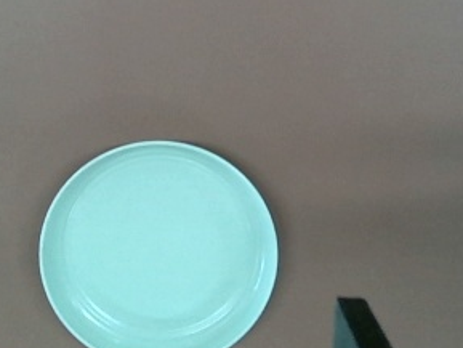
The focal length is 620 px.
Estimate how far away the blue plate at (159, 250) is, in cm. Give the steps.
True size ≈ 19.6 cm
Opposite edges: (40, 254), (276, 254)
Apparent size = 276 - 40 = 236 px
Depth = focal length × true size / apparent size = 620 × 19.6 / 236 = 51.5 cm
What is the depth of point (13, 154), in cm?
52.9
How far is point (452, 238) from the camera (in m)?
0.54
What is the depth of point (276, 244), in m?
0.51
